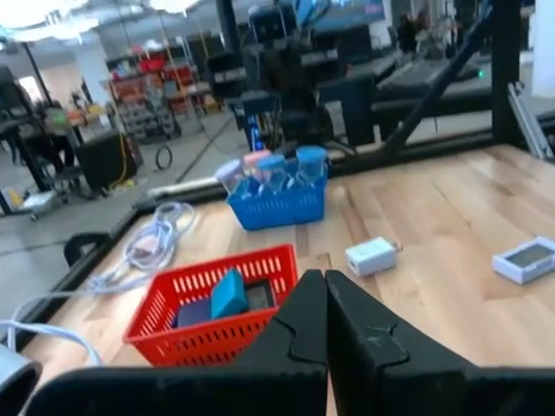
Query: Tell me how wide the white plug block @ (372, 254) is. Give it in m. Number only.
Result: 0.035
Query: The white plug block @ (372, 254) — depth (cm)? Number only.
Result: 42.5
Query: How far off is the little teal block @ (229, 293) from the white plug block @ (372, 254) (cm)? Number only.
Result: 16.2
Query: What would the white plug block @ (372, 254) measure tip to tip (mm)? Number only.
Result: 55
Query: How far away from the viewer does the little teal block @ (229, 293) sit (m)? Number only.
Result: 0.365
